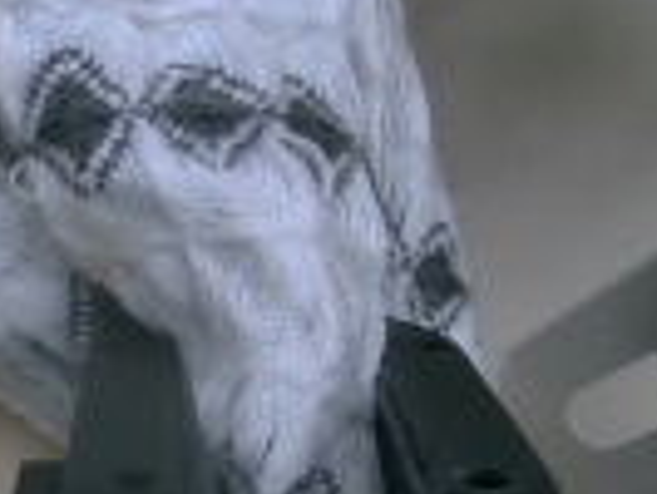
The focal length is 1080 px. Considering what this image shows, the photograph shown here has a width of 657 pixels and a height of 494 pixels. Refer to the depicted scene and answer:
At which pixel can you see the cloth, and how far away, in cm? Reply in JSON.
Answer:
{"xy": [279, 417], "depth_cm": 8.5}

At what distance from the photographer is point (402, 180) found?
0.101 m

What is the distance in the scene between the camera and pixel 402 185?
101 mm

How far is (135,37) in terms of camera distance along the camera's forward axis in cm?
8.8

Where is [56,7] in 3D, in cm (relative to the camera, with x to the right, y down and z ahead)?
(-2.2, -1.9, 8.7)

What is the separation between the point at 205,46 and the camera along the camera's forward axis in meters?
0.090

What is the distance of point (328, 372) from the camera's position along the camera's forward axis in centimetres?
8.7

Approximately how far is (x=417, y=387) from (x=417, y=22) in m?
0.089

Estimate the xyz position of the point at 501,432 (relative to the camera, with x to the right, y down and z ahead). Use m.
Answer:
(0.013, 0.014, 0.084)

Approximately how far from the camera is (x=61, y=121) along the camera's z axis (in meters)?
0.084

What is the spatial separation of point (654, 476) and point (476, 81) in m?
0.073

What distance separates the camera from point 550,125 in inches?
6.58

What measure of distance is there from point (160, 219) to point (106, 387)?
14mm

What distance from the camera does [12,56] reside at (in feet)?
0.280
